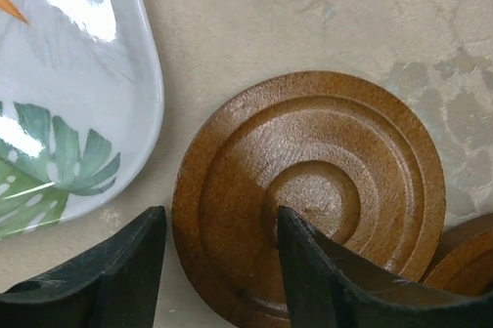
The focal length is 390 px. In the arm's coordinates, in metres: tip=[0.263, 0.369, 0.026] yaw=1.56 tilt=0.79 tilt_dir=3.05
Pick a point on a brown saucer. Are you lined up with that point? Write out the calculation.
Brown saucer: at (319, 143)
Spot straight below the gripper: (220, 215)
Offset right in the image ≈ 0.040 m
Offset up in the image ≈ 0.028 m
Image right, in the arm's axes = (cos(yaw), sin(yaw)) = (cos(1.56), sin(1.56)) = (0.011, 1.000)
Image up, in the arm's axes = (-sin(yaw), cos(yaw)) = (-1.000, 0.011)
Move = offset right * image right + offset up * image up = 0.040 * (0.011, 1.000) + 0.028 * (-1.000, 0.011) = (-0.028, 0.040) m
New position = tip + move = (0.263, 0.369) + (-0.028, 0.040) = (0.235, 0.409) m
Distance to move = sqrt((-0.028)^2 + 0.040^2) = 0.049 m
Lined up (within 0.02 m)? 0.049 >= 0.02, so no
